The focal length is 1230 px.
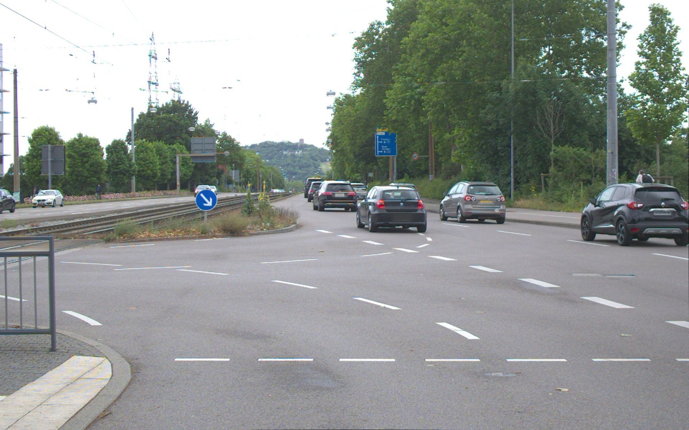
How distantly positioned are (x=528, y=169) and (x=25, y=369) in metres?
57.2

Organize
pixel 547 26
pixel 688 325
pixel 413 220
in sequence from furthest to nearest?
pixel 547 26 → pixel 413 220 → pixel 688 325

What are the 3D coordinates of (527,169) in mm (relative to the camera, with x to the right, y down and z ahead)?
(10112, -2213, 67000)

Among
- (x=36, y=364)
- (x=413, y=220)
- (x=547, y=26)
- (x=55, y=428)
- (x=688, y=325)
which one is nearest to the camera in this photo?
(x=55, y=428)

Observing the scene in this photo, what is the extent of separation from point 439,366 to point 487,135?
5969cm

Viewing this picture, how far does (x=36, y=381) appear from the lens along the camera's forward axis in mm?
9610

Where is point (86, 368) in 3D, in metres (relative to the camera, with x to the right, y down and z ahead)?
(-2.13, 1.31, 10.26)

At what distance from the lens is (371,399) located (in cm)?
913

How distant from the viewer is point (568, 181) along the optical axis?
58.3m

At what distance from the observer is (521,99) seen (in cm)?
6246

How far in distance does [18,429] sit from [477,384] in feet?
12.2

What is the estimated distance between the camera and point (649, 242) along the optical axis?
98.1 ft

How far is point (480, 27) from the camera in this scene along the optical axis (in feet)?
227

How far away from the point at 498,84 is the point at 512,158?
4.36 metres

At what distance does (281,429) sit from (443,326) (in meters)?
5.85

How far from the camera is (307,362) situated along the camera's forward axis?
10.8 meters

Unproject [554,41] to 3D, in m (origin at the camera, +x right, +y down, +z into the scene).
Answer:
(11.77, -9.30, 68.09)

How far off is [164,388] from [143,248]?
1904 centimetres

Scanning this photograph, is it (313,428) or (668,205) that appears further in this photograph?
(668,205)

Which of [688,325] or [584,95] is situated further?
[584,95]

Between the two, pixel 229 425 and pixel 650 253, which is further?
pixel 650 253

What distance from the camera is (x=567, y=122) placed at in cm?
6331

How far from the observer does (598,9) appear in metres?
69.6
